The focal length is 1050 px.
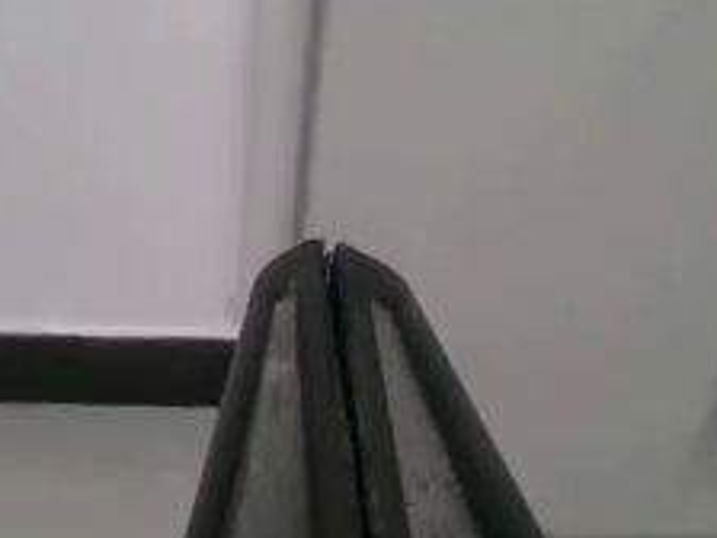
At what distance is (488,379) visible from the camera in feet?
1.999

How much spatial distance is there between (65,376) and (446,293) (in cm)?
44.8

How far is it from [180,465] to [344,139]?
0.431 meters

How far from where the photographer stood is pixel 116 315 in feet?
2.905

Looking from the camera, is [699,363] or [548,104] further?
[699,363]

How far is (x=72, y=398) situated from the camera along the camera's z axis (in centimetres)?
89.9

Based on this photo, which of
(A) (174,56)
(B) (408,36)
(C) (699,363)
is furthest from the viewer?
(A) (174,56)

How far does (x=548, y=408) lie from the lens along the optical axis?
63.3 centimetres

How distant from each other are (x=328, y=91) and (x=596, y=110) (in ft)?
0.443

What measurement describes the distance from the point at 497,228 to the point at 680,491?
0.252 metres

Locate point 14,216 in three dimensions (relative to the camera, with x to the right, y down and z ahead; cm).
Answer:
(-28.4, -4.4, 82.1)

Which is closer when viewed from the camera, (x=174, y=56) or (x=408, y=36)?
(x=408, y=36)

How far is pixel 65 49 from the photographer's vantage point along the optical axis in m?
0.759

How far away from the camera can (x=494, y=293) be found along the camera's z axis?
579 mm

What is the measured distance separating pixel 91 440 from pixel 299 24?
0.522 metres

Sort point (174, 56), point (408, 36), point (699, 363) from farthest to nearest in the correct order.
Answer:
point (174, 56) > point (699, 363) > point (408, 36)

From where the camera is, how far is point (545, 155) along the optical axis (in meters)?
0.536

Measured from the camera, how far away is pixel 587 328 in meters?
0.603

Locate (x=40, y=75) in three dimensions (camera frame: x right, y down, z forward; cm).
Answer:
(-24.4, -14.7, 76.6)

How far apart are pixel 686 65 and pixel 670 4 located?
3.3 centimetres

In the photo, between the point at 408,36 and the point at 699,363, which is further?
the point at 699,363

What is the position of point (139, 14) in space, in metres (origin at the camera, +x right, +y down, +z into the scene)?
(-0.164, -0.187, 0.753)

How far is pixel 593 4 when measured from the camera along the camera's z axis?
0.497m
